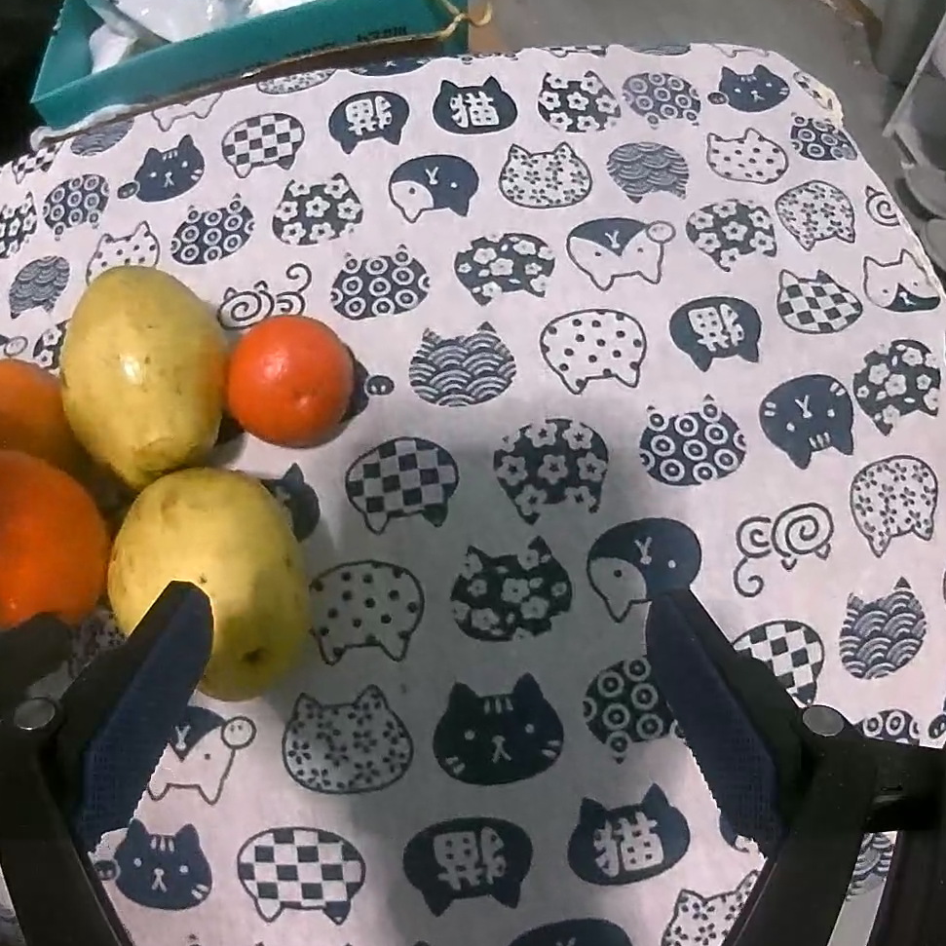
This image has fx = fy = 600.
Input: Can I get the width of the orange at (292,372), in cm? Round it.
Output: I'd put it at 4 cm.
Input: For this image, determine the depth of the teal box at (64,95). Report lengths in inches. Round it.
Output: It's about 14 in away.
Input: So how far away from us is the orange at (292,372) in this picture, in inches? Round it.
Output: It's roughly 8 in from the lens.
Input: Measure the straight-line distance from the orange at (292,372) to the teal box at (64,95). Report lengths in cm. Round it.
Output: The distance is about 36 cm.
